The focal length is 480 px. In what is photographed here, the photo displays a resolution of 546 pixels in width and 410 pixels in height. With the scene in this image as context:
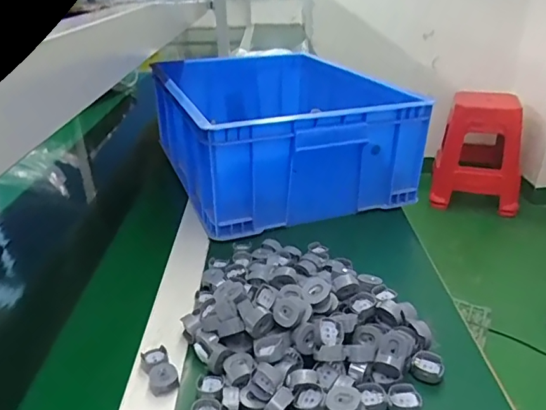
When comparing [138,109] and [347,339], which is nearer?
[347,339]

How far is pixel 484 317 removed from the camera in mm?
1555

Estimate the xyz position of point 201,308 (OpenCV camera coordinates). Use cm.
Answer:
(-7.6, 11.0, 50.8)

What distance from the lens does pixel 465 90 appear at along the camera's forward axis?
224.2cm

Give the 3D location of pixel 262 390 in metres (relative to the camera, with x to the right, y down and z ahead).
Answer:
(-0.009, 0.158, 0.410)

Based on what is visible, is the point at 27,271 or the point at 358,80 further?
the point at 27,271

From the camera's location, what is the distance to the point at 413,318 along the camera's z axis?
0.493 metres

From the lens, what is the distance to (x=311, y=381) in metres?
0.411

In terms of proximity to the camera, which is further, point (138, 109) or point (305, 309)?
point (138, 109)

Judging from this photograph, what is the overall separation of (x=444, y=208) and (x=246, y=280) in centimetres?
192.8

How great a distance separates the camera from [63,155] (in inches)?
52.07

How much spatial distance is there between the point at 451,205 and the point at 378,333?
1943 millimetres

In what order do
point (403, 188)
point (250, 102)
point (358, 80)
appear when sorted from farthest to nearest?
point (250, 102) → point (358, 80) → point (403, 188)

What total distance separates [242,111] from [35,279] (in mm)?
730

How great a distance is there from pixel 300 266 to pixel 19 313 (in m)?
1.002

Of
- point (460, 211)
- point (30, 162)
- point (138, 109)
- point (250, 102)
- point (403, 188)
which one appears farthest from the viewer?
point (460, 211)

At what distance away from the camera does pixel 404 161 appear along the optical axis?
0.726 m

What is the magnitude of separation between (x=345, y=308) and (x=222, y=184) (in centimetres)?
23.2

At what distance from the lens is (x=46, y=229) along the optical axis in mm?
1266

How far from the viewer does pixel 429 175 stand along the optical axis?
2311mm

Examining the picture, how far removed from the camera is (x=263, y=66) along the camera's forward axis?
1028mm

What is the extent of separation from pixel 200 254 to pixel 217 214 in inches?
2.35

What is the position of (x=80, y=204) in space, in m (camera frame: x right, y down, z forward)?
(-0.563, -0.003, 1.402)
